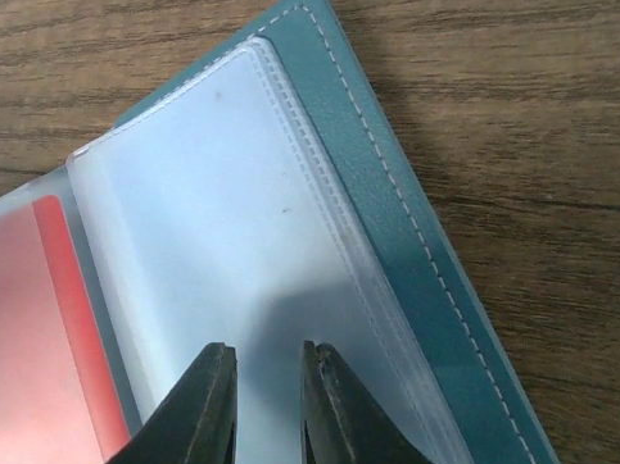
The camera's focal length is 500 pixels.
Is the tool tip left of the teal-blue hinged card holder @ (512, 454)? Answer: yes
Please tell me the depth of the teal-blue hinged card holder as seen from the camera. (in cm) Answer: 8.2
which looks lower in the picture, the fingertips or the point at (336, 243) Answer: the fingertips
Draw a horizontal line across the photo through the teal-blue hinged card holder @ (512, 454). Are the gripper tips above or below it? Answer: above
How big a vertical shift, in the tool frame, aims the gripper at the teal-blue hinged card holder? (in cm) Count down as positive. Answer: +0.2
